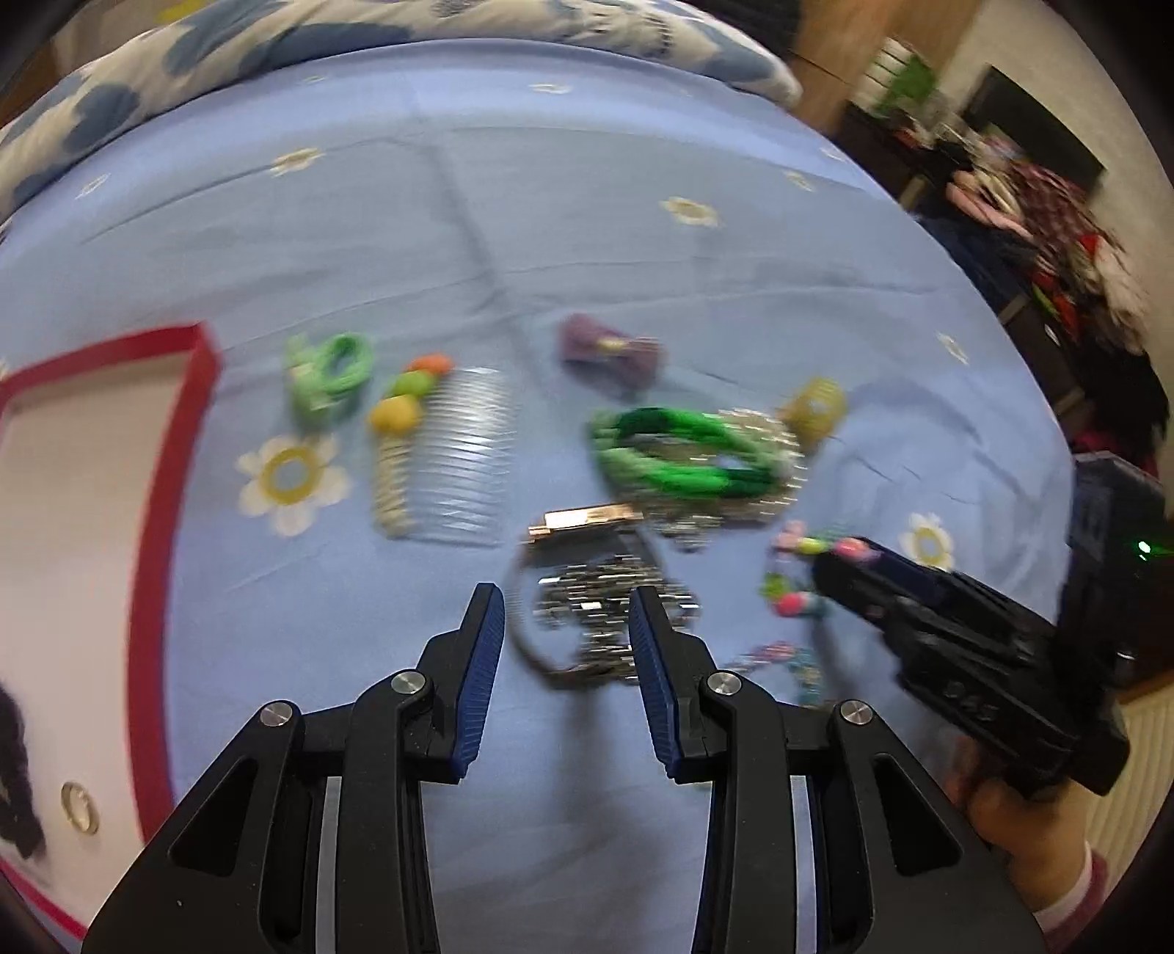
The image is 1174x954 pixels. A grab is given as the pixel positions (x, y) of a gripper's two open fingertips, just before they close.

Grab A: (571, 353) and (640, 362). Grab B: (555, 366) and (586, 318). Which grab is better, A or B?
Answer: B

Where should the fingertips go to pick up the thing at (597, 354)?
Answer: [[539, 358], [629, 330]]

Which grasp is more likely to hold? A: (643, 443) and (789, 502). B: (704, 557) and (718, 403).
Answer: B

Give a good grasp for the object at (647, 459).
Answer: [[670, 399], [748, 547]]

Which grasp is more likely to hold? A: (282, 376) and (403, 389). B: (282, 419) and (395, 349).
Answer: B

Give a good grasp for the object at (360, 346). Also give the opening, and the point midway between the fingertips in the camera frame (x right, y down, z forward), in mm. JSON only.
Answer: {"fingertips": [[281, 378], [390, 374]], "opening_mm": 52, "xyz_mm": [-101, -47, 175]}

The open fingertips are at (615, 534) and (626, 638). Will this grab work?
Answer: No

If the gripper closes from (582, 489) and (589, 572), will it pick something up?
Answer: Yes

